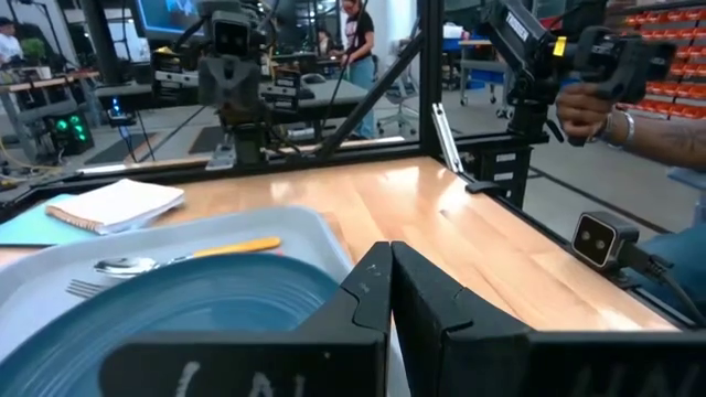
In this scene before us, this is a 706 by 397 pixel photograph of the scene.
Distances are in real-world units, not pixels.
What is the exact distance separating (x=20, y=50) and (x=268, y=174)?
521.1cm

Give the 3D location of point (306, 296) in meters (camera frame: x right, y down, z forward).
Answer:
(-0.045, 0.084, 0.321)

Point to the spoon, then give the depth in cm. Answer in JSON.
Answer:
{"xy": [124, 266], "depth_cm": 38.1}

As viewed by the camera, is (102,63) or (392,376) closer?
(392,376)

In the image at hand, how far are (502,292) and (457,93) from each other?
195.66 inches

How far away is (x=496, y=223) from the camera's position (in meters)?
0.466

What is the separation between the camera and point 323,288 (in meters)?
0.315

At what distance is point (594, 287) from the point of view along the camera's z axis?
0.337 m

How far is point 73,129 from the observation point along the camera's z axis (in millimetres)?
3997

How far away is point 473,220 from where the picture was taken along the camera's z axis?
47.6 cm

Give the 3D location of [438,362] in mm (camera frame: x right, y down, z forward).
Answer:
(14, 28, 62)

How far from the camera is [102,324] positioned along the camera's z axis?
0.291m

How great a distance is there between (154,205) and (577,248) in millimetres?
552

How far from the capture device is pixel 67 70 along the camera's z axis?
443.3cm

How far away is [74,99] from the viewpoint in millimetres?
4332

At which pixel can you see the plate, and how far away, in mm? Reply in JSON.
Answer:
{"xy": [189, 320], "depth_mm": 314}

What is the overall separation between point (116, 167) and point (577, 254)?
2.696 feet

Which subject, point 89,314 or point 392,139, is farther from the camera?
point 392,139

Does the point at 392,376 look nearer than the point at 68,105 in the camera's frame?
Yes
